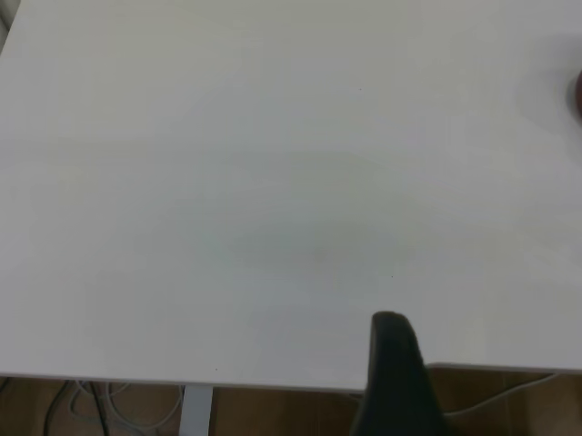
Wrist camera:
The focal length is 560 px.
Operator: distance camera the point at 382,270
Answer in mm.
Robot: 489mm
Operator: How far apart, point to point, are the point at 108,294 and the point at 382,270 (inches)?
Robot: 9.4in
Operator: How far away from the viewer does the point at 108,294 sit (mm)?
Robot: 483mm
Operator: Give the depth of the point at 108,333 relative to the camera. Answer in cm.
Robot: 46.8cm
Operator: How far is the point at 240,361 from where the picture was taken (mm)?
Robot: 457mm
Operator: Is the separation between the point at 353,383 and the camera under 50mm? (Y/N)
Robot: N
